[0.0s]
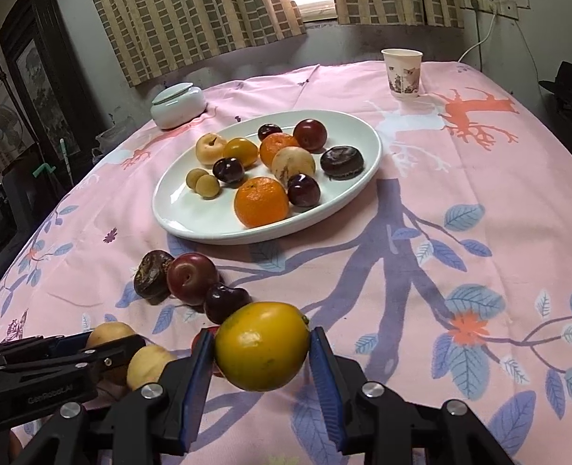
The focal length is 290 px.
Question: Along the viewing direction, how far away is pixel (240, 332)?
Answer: By my estimate, pixel (240, 332) is 10.4 centimetres from the camera.

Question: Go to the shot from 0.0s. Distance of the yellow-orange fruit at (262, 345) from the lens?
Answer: The yellow-orange fruit at (262, 345) is at a depth of 10.0 centimetres.

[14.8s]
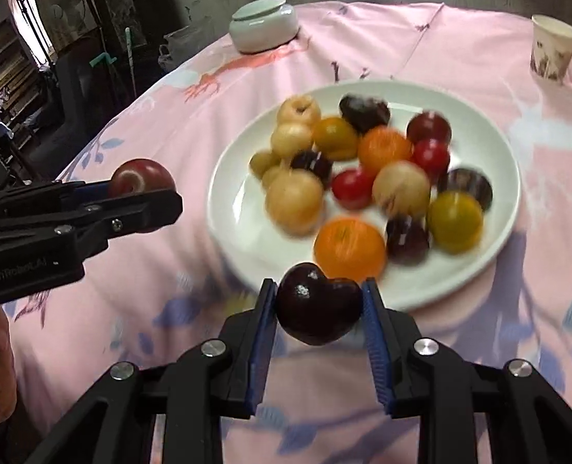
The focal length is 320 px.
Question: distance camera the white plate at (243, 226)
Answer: Relative to the camera, the white plate at (243, 226) sits at a depth of 26.0 centimetres.

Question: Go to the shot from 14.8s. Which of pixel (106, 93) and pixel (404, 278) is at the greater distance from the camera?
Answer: Of the pair pixel (106, 93) and pixel (404, 278), the one farther out is pixel (106, 93).

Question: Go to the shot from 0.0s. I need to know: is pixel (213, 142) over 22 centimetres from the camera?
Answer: yes

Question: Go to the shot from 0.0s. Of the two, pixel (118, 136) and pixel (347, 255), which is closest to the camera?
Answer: Of pixel (347, 255) and pixel (118, 136), the one nearer the lens is pixel (347, 255).

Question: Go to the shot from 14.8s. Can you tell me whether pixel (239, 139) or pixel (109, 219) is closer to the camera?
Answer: The nearer to the camera, of pixel (239, 139) and pixel (109, 219), is pixel (109, 219).

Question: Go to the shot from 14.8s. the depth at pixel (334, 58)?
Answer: The camera sees pixel (334, 58) at a depth of 41.2 centimetres.

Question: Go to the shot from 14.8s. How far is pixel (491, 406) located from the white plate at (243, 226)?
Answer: Pixel (491, 406) and the white plate at (243, 226) are 22.4 centimetres apart.

